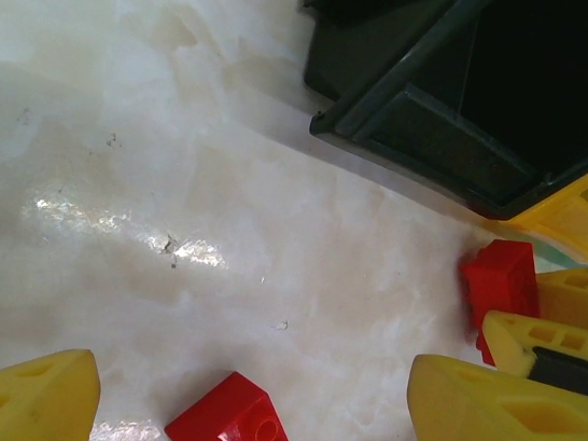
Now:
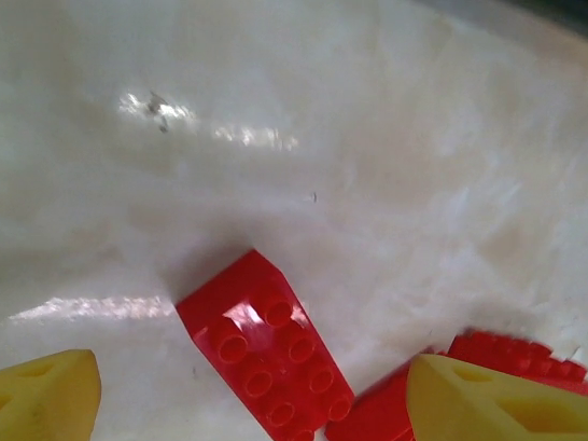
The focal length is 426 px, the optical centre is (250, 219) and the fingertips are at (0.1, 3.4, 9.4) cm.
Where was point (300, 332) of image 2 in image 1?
out of view
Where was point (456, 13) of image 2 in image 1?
[387, 185]
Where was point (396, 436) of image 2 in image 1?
out of view
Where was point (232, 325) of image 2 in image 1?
out of view
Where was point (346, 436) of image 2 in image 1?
out of view
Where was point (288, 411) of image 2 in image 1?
out of view
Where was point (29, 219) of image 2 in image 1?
[49, 344]
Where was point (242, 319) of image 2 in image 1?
[233, 440]
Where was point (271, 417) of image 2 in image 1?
out of view
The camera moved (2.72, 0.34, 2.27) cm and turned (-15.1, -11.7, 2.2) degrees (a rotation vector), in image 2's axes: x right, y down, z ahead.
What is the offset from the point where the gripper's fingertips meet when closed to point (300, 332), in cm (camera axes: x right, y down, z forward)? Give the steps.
In image 1: out of view, so can't triangulate
Depth by eye ≈ 12.7 cm
Right of the camera = (x − centre x) × depth ÷ focal length = (300 − 250) × 12.7 ÷ 426 = 1.5 cm
Down from the camera = (y − centre y) × depth ÷ focal length = (332 − 219) × 12.7 ÷ 426 = 3.4 cm
Offset = (right, down, depth) − fingertips = (1.5, 3.4, 12.7) − (0.1, 3.4, 9.4) = (1.4, 0.0, 3.3) cm
Between the fingers? no
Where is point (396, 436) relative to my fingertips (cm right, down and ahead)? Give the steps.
In image 1: out of view, so can't triangulate
Depth by eye ≈ 15.8 cm
Right of the camera = (x − centre x) × depth ÷ focal length = (396 − 250) × 15.8 ÷ 426 = 5.4 cm
Down from the camera = (y − centre y) × depth ÷ focal length = (436 − 219) × 15.8 ÷ 426 = 8.0 cm
Offset = (right, down, depth) − fingertips = (5.4, 8.0, 15.8) − (0.1, 3.4, 9.4) = (5.3, 4.6, 6.4) cm
Between the fingers? no
